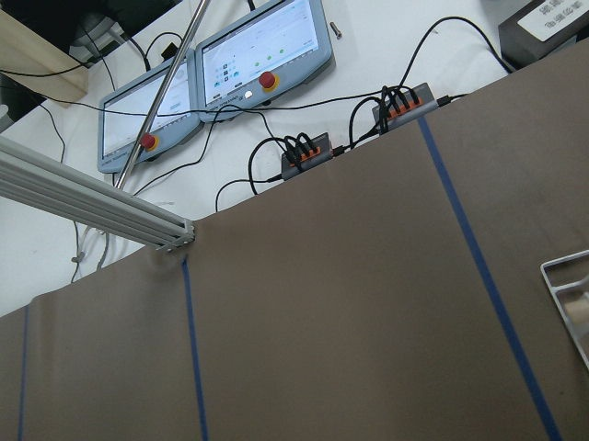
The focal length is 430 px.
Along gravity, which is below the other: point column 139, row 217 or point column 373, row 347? point column 373, row 347
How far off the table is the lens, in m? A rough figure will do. 0.49
